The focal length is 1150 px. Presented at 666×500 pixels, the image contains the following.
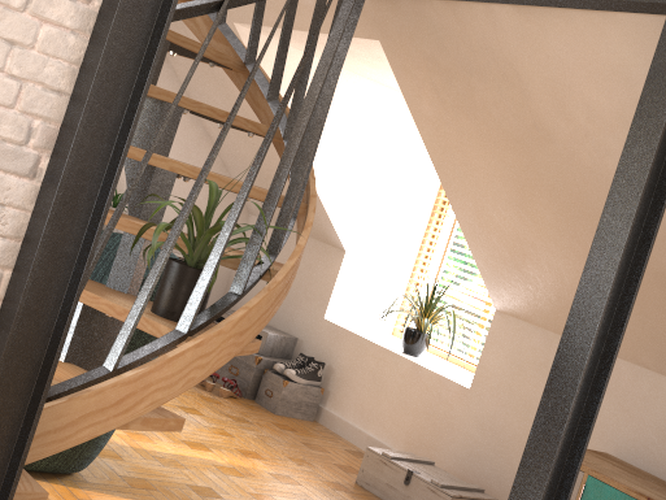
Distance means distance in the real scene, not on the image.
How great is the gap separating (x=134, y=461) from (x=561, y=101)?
2.43 metres

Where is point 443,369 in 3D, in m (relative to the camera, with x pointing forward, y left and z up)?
(6.98, -0.66, -0.71)

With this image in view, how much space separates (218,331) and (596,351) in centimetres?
133

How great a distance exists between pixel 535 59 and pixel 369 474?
2.46m

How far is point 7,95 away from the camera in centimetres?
256

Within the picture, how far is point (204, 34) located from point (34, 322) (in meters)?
2.38

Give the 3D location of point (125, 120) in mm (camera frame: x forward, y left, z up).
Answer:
(2685, 489, 305)

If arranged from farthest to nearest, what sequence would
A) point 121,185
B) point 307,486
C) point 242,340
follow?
point 121,185 > point 307,486 > point 242,340

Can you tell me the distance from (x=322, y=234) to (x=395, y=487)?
2.27m

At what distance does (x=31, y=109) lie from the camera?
2605 millimetres

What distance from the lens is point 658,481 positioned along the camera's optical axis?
5291mm

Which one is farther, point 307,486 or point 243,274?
point 307,486

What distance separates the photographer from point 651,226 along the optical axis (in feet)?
12.5

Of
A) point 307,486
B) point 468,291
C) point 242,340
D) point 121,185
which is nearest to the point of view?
point 242,340

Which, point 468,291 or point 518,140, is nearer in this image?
point 518,140

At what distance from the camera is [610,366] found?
382 cm

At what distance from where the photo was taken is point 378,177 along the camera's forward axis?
763 cm

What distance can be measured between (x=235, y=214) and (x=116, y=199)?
14.9 feet

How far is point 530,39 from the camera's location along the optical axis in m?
4.68

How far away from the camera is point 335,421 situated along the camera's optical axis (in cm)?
728

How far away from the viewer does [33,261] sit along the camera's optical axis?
8.50 ft

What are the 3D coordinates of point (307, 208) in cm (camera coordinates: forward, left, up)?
(399, 9, 14)

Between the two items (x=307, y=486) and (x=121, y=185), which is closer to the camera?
(x=307, y=486)
